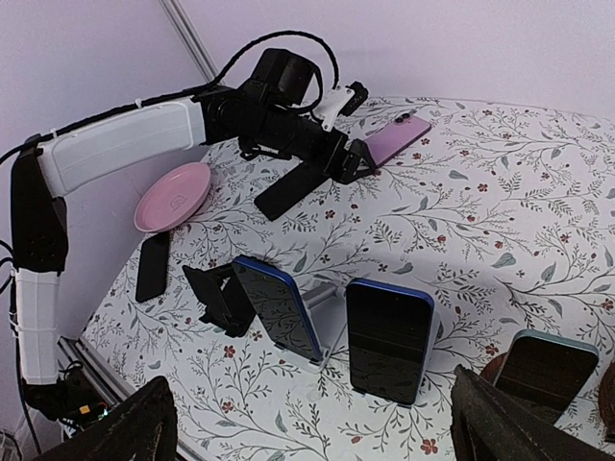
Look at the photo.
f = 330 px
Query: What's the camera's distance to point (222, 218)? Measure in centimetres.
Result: 58 centimetres
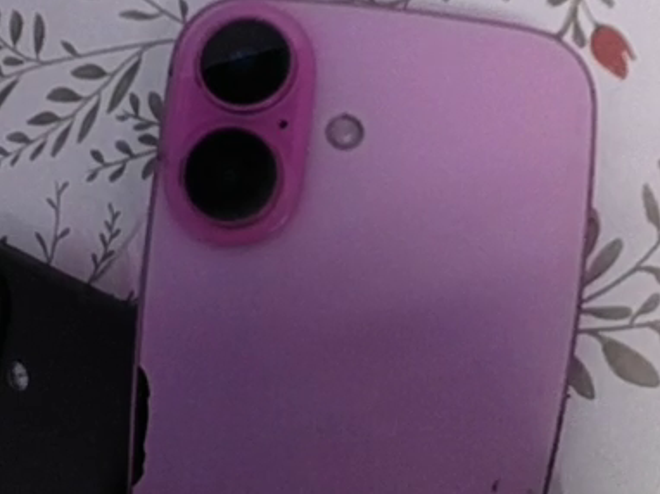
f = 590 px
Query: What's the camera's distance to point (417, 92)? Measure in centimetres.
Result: 9 centimetres
